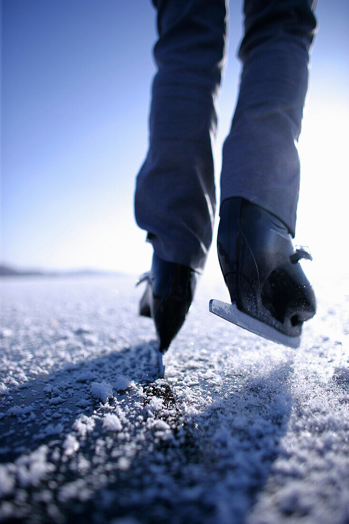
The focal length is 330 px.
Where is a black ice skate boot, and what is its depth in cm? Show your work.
Position in the image: (262, 274)
Edge pixels: (235, 197), (287, 345)
Size in the image = sqrt((287 - 235)**2 + (345 - 197)**2) = 157 px
Actual size ~ 24.5 cm
Depth = focal length * actual size / size in the image = 330 * 24.5 / 157 = 51.5 cm
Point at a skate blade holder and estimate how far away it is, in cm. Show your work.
Position in the image: (251, 323)
Edge pixels: (210, 303), (298, 345)
Size in the image = sqrt((298 - 210)**2 + (345 - 303)**2) = 98 px
Actual size ~ 14.7 cm
Depth = focal length * actual size / size in the image = 330 * 14.7 / 98 = 49.5 cm
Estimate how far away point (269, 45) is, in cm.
57.5
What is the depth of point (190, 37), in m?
0.629
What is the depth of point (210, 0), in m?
0.643
